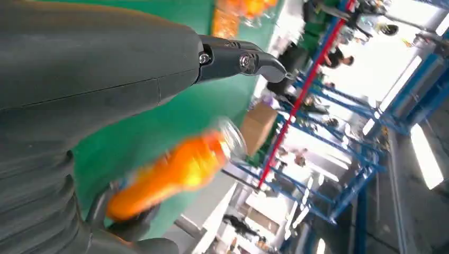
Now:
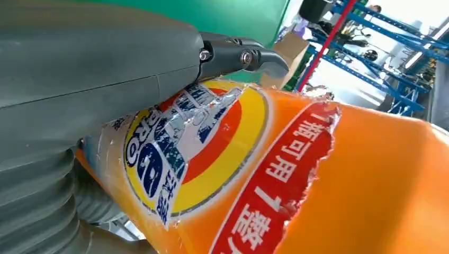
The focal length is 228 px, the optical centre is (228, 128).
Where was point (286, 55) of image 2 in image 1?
[258, 121]
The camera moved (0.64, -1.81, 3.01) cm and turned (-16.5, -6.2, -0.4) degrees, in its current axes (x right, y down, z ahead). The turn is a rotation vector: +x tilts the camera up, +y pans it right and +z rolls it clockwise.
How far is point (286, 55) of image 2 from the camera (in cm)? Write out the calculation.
Same point in image 1: (258, 121)
Lens distortion: small
With the camera's turn undone = (258, 121) rotated by (16.5, 6.2, 0.4) degrees = (286, 52)
Shift in y = 52 - 55 = -3 px, too small to triangulate
Estimated depth ≈ 104.1 cm
